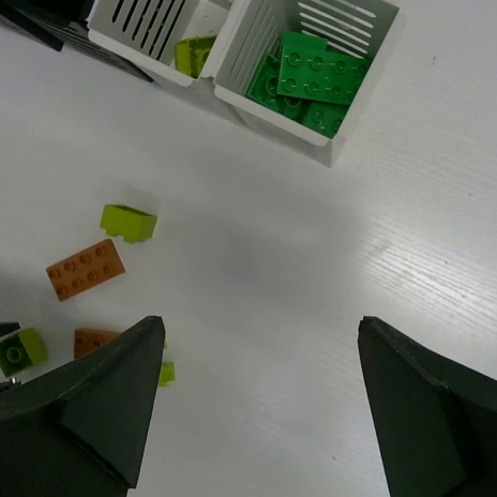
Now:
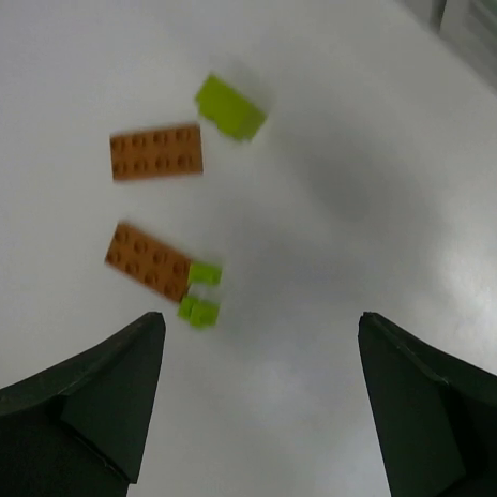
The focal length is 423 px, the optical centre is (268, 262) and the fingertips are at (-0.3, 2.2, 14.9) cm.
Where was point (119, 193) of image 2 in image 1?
[67, 310]
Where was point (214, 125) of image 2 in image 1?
[121, 238]
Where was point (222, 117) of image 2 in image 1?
[124, 230]
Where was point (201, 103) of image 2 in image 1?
[106, 227]
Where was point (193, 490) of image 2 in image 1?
out of view
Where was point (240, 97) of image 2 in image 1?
[132, 212]
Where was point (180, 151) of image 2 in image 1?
[103, 262]
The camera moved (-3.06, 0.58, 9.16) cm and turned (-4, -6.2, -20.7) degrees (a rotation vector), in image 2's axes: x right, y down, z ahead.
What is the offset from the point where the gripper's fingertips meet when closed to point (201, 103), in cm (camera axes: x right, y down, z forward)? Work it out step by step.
Same point in image 1: (106, 227)
Lens distortion: small
Without the rotation = (106, 227) rotated by (4, 6.2, 20.7) degrees = (181, 153)
Disparity in y = 153 − 103 = 50 px
Pixels from centre = 153 − 262 = -109 px
Depth = (focal length × move down − pixels from centre × move ahead) / disparity = (423 × 0.58 − (-109) × 9.16) / 50 = (245.34 − (-998.44)) / 50 = 1243.78 / 50 = 24.9 cm
Right of the camera = (x − centre x) × depth / focal length = (201 − 268) × 24.9 / 423 = -3.9 cm
Down from the camera = (y − centre y) × depth / focal length = (103 − 262) × 24.9 / 423 = -9.4 cm
Offset = (right, down, depth) − fingertips = (-3.9, -9.4, 24.9) − (-0.3, 2.2, 14.9) = (-3.6, -11.6, 10.0) cm
Between the fingers? no
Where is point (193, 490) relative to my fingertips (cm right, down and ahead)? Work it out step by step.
Same point in image 1: out of view, so can't triangulate
Depth ≈ 29.9 cm
Right of the camera ≈ -5.3 cm
Down from the camera ≈ 16.3 cm
Offset = (right, down, depth) − fingertips = (-5.3, 16.3, 29.9) − (-0.3, 2.2, 14.9) = (-5.0, 14.1, 15.0) cm
Between the fingers? no
